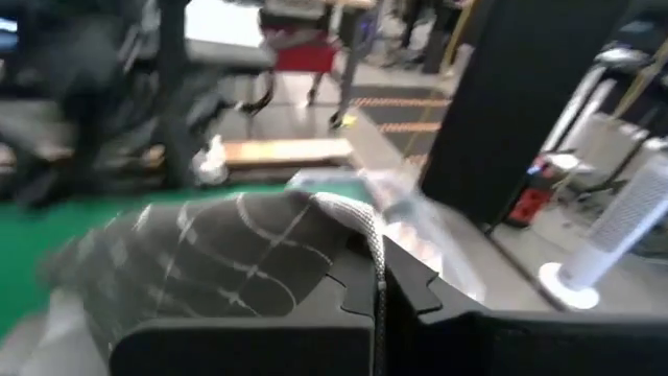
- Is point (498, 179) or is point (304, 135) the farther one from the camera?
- Point (304, 135)
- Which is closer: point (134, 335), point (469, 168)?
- Point (134, 335)
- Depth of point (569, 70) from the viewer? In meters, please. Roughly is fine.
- 1.6 m
